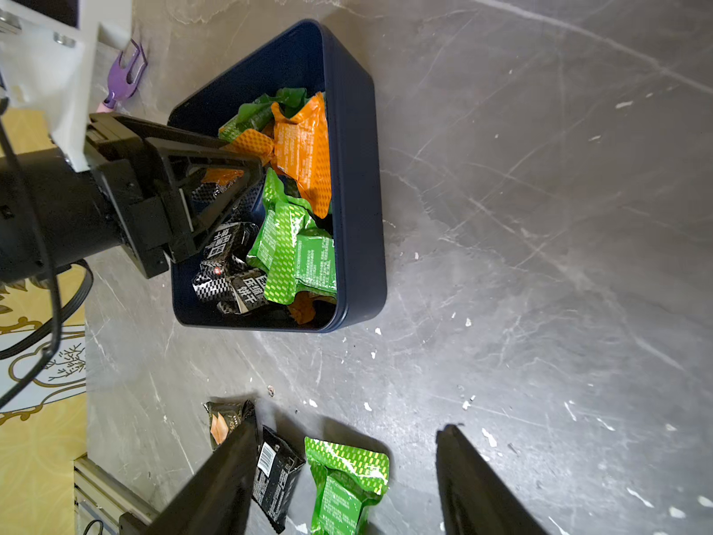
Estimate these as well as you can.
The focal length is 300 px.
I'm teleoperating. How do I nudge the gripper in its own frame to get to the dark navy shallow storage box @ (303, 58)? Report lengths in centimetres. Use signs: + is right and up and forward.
[-2.8, 11.8, 19.4]

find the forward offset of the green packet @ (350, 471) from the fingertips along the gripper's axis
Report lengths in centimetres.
7.6

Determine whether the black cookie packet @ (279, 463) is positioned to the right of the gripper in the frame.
No.

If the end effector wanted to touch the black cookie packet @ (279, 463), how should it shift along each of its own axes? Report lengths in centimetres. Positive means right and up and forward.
[-5.1, -16.5, 9.7]

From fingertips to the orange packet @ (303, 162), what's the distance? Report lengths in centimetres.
16.5

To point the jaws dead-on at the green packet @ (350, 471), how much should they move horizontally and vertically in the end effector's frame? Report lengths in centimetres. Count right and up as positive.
[0.8, -13.9]

